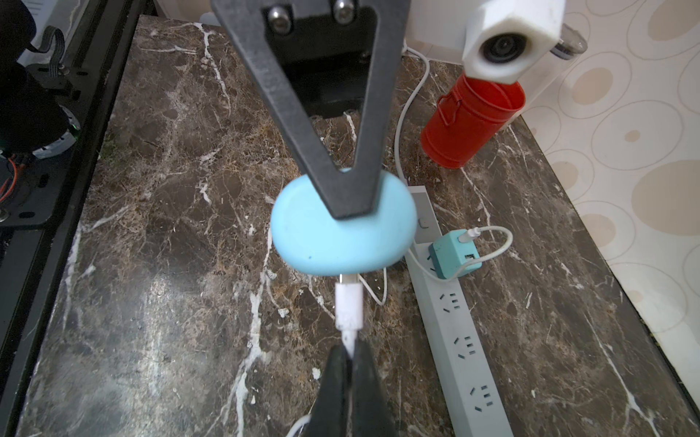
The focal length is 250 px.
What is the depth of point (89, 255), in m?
0.232
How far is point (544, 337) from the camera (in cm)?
31.6
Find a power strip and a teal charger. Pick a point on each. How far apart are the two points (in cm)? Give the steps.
Power strip: at (475, 405), depth ≈ 23.1 cm
Teal charger: at (450, 252), depth ≈ 25.4 cm
Gap in the image plane ≈ 13.3 cm
Depth gap = 25.4 − 23.1 = 2.3 cm
Straight-line distance = √(gap in the image plane² + depth gap²) = √(13.3² + 2.3²) = 13.5 cm
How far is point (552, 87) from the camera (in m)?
0.510
